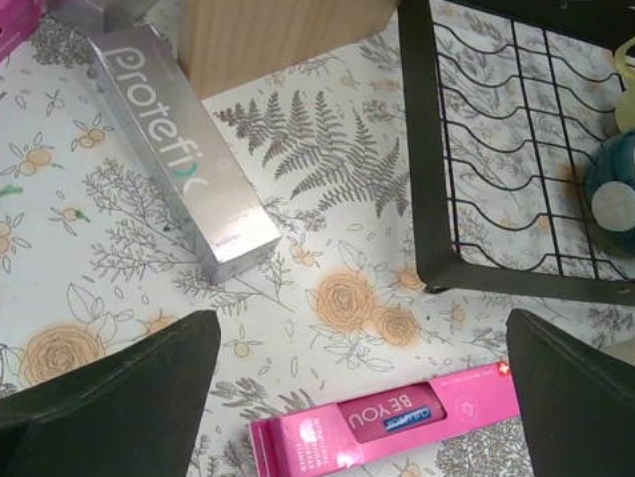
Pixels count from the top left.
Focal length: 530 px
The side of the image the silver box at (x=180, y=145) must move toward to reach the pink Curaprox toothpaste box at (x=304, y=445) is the right.
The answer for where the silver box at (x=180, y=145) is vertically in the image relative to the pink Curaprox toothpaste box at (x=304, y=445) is up.
